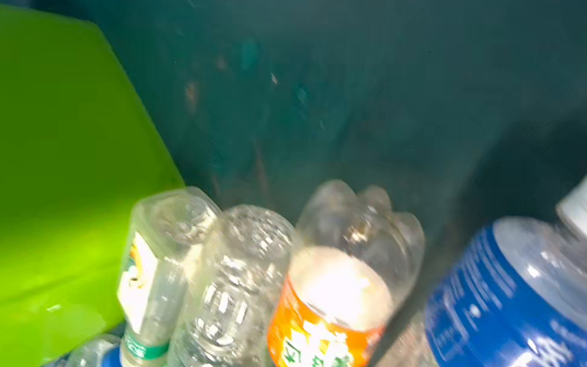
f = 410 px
Input: What's the distance from my viewpoint to the blue-labelled bottle seen at (x=526, y=325) (millimetres)? Reply in plain English.
Output: In camera coordinates, the blue-labelled bottle seen at (x=526, y=325) has a depth of 130 mm.
Input: Who's farther from the camera here, the point at (x=357, y=34) or the point at (x=483, y=43)? Reply in plain English.
Output: Of the two, the point at (x=357, y=34) and the point at (x=483, y=43), the farther is the point at (x=357, y=34).
Input: How far is the point at (x=40, y=332) from me, looking through this camera (millimetres)? Reply in plain English.
Output: By my estimate, the point at (x=40, y=332) is 324 mm from the camera.
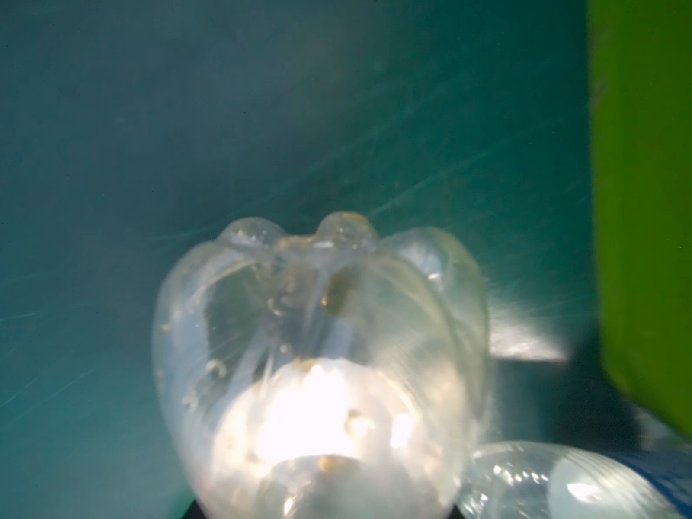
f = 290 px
Input: What's the distance from my viewpoint to the point at (x=259, y=121) (millimetres)? Reply in plain English.
Output: In camera coordinates, the point at (x=259, y=121) has a depth of 94 mm.
Input: How far is the point at (x=543, y=88) from me, looking through this camera (millimetres)? Reply in plain English.
Output: By my estimate, the point at (x=543, y=88) is 100 mm from the camera.
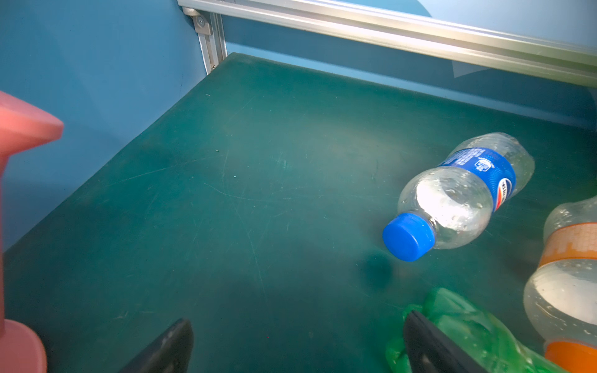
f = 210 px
Input: What's the distance from my viewpoint to the blue-labelled bottle seen at (x=461, y=193) (millimetres)? Reply in plain English.
Output: In camera coordinates, the blue-labelled bottle seen at (x=461, y=193) has a depth of 153 mm.
Input: How far is the green bottle seen at (x=468, y=332) from me, looking through this camera (millimetres)? Reply in plain English.
Output: By my estimate, the green bottle seen at (x=468, y=332) is 107 mm from the camera.
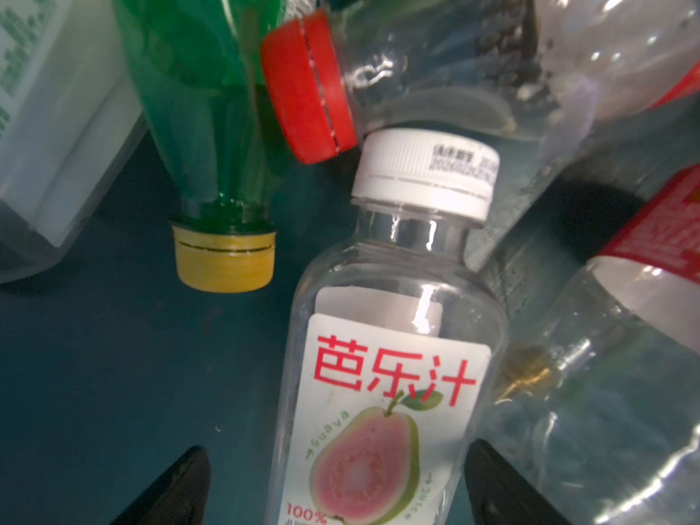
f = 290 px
Input: What's the distance from my viewpoint to the point at (x=197, y=427) (millimetres)? Reply in plain English.
Output: In camera coordinates, the point at (x=197, y=427) has a depth of 138 mm.
Input: How far is the point at (x=621, y=189) from me, looking through this camera (millimetres)? Reply in plain English.
Output: By my estimate, the point at (x=621, y=189) is 113 mm from the camera.
